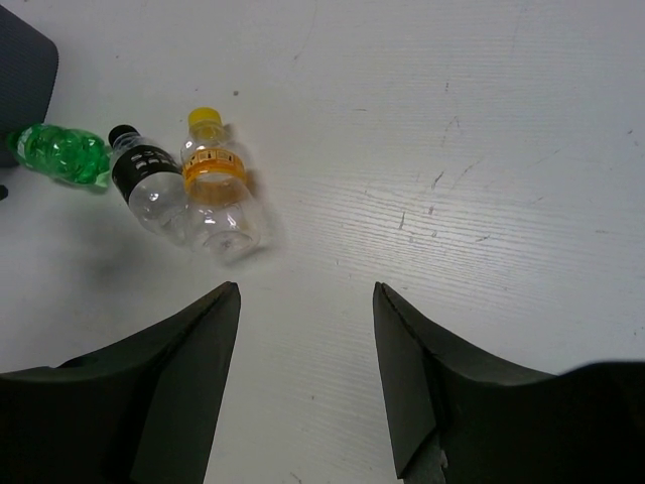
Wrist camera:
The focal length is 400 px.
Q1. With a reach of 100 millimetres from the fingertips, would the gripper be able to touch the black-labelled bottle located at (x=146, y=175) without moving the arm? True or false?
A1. false

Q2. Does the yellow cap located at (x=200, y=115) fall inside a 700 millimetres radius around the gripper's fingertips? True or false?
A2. true

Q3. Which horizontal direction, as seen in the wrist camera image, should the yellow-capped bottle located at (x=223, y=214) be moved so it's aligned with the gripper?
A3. right

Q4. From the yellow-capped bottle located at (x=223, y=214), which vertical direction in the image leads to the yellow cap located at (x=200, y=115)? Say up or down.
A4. up

